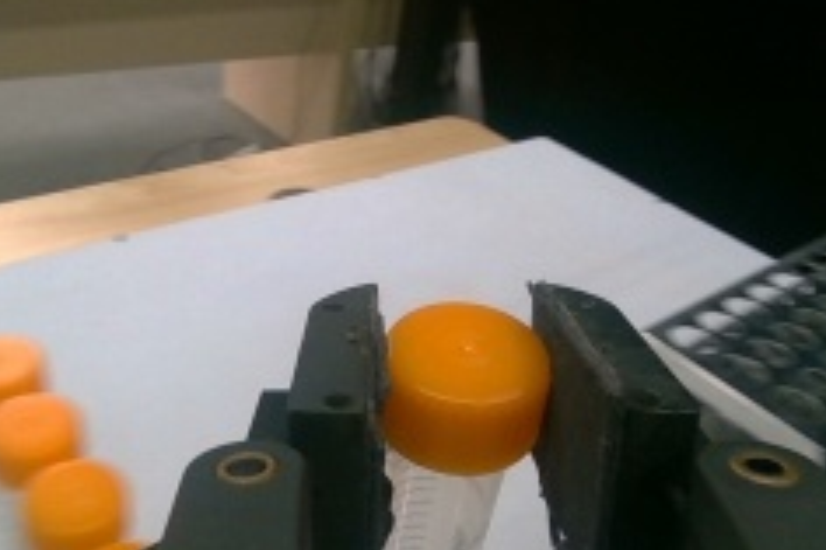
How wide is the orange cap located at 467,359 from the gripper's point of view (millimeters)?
19 mm or so.
